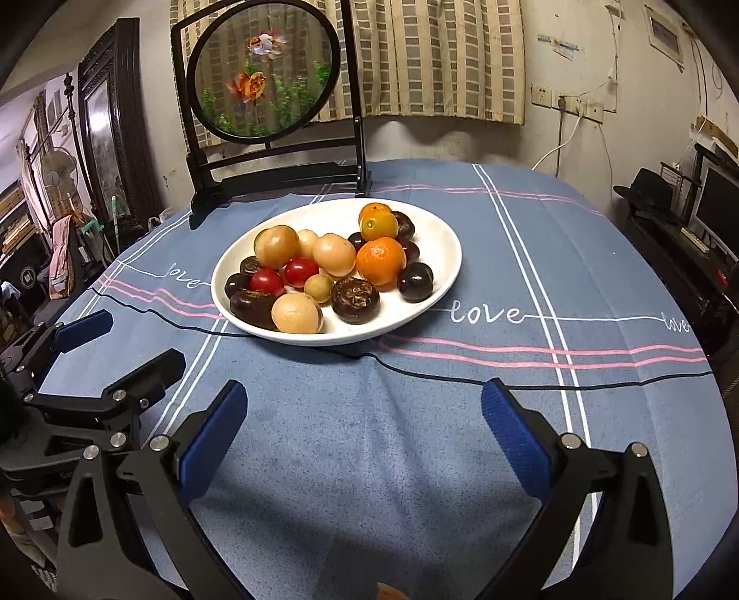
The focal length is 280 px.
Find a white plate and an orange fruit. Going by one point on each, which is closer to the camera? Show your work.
White plate: pixel (439, 244), depth ≈ 28.9 cm
Orange fruit: pixel (381, 259), depth ≈ 24.2 cm
Depths: 24.2 < 28.9
Closer: orange fruit
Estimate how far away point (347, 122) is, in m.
0.947
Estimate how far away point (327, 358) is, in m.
0.215
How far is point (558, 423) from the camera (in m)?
0.143
